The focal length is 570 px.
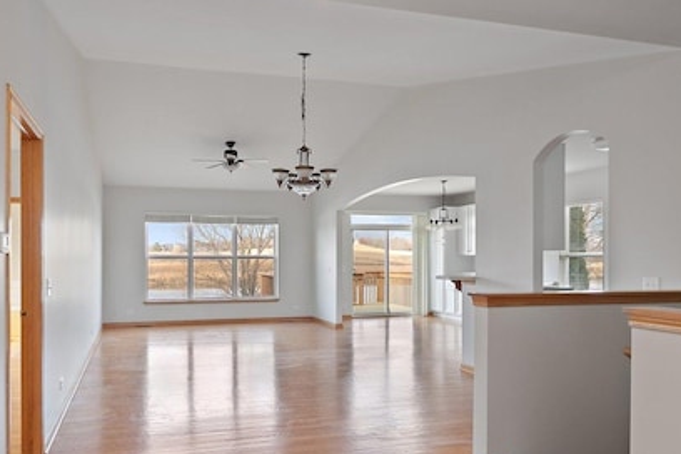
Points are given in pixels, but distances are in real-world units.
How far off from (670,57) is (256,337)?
6.03 m

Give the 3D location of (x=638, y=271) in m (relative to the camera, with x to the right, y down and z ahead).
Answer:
(2.18, 0.34, 4.49)

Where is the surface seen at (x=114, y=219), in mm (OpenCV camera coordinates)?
(-3887, -131, 9416)

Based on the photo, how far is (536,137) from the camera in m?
5.32

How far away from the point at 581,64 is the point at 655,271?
1766mm

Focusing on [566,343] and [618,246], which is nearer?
[566,343]

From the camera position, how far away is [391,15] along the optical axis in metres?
4.37

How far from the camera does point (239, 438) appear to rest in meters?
3.74

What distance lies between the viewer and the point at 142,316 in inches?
375

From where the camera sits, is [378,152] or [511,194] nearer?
[511,194]

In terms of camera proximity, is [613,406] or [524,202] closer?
[613,406]

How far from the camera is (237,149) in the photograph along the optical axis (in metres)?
8.22

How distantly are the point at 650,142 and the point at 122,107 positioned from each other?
17.8 ft

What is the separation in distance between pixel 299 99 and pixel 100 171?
365cm

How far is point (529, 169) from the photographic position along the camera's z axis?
211 inches

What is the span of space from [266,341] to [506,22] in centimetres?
571

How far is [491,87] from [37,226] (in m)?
4.31

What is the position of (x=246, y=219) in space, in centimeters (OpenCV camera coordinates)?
(-174, -13, 1027)

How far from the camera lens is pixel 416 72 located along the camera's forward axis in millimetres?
5919

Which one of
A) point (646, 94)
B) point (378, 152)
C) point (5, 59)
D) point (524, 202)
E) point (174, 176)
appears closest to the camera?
point (5, 59)

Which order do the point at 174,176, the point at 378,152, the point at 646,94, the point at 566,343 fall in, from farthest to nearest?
the point at 174,176 → the point at 378,152 → the point at 646,94 → the point at 566,343

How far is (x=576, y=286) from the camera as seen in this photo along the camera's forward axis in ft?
30.7

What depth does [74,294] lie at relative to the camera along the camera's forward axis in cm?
505
